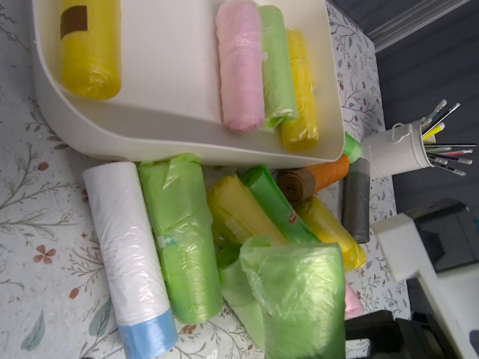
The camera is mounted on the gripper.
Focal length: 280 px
(1) the pink roll near (238, 21) how wide
[centimetres] Digits only.
Solution: 4.8
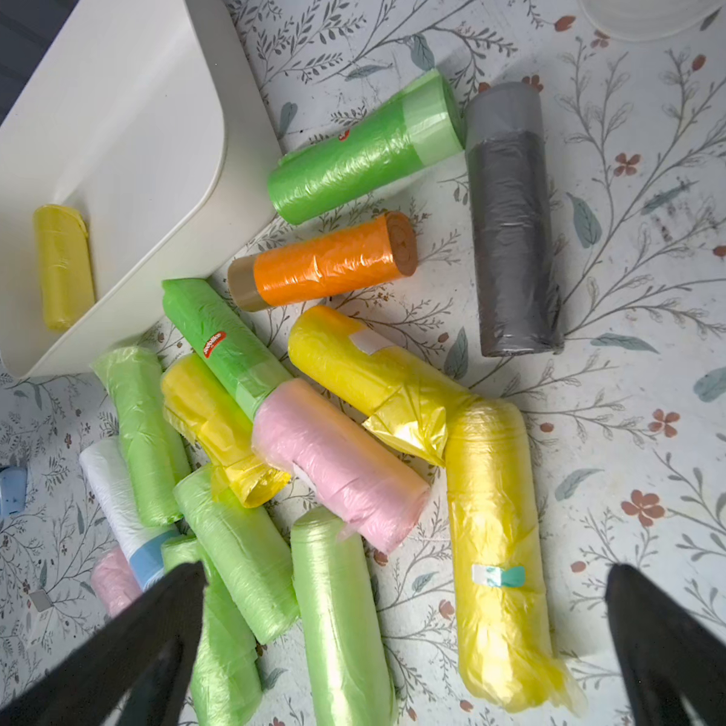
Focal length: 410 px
(2) the dark grey roll near (517, 288) how wide
[centimetres] Digits only.
Solution: 4.4
